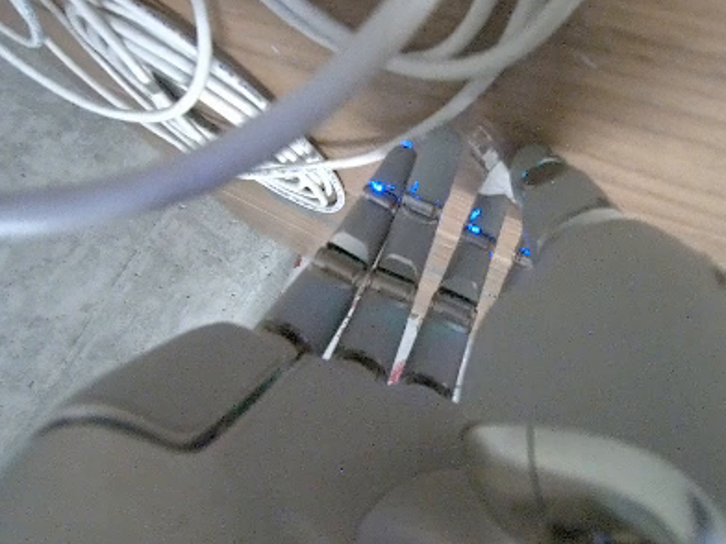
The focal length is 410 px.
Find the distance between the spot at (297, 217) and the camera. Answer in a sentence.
Seen from the camera, the spot at (297, 217) lies at a depth of 451 millimeters.

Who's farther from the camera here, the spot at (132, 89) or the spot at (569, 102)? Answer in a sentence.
Seen from the camera, of the spot at (132, 89) and the spot at (569, 102) the further one is the spot at (132, 89).

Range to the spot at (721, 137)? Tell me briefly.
The depth at the spot at (721, 137) is 87 millimeters.

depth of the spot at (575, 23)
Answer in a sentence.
Measured from the camera, the spot at (575, 23) is 89 millimeters away.

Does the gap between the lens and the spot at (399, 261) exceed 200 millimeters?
no

